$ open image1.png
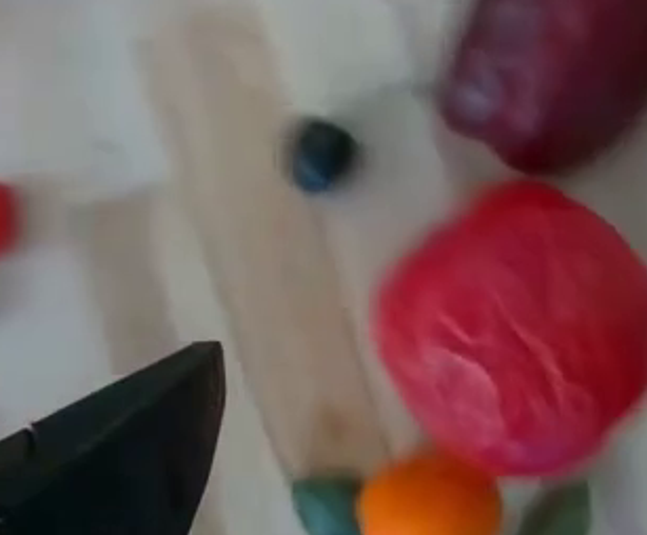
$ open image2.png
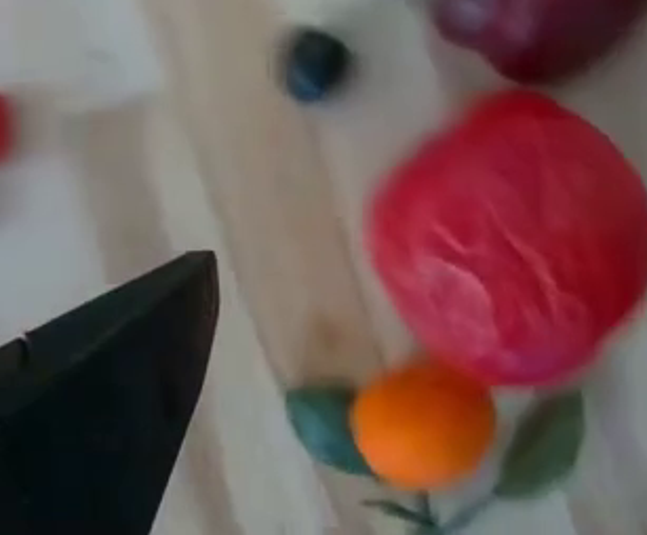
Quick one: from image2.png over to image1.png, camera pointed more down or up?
up

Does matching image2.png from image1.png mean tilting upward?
no

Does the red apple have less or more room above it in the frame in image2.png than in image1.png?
less

